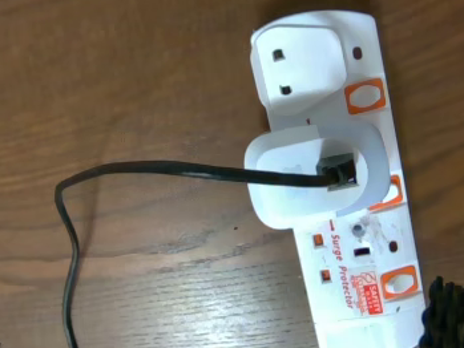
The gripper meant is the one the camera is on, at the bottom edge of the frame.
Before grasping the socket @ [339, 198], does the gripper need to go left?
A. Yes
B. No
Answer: B
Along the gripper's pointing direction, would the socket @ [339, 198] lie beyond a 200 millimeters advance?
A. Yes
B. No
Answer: B
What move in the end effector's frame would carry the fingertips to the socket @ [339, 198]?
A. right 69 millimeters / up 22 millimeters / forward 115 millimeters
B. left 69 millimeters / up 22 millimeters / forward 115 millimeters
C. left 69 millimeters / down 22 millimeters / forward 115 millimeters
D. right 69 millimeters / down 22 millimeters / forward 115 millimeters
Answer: D
